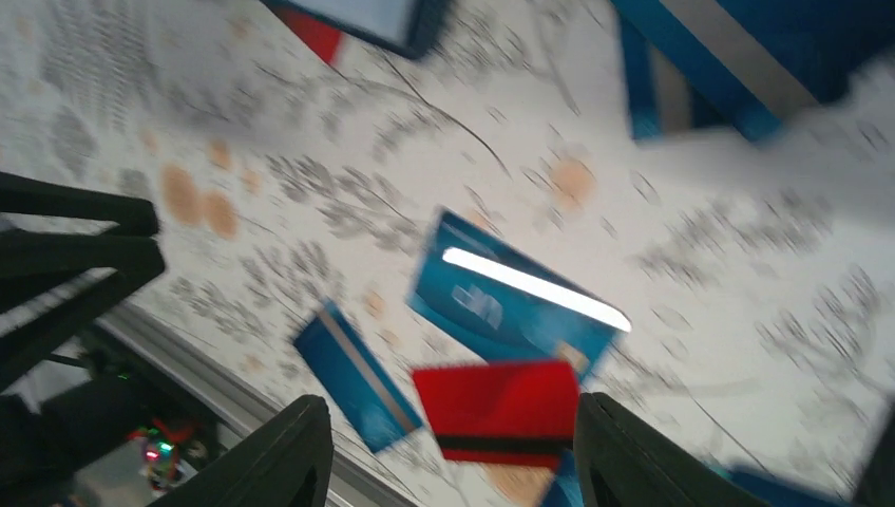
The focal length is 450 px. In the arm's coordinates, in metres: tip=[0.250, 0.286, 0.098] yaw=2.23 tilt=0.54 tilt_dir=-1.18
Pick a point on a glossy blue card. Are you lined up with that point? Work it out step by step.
Glossy blue card: pixel (380, 414)
Where the gripper would land: (582, 286)
Offset right in the image: about -0.106 m
Offset up in the image: about -0.095 m
Image right, in the arm's axes = (cos(yaw), sin(yaw)) = (cos(2.23), sin(2.23)) = (-0.612, 0.790)
Image up, in the arm's axes = (-sin(yaw), cos(yaw)) = (-0.790, -0.612)
Move = offset right * image right + offset up * image up = -0.106 * (-0.612, 0.790) + (-0.095) * (-0.790, -0.612) = (0.140, -0.026) m
New position = tip + move = (0.250, 0.286) + (0.140, -0.026) = (0.390, 0.260) m
Distance to move = sqrt(0.140^2 + (-0.026)^2) = 0.142 m
Lined up (within 0.02 m)? 0.142 >= 0.02, so no
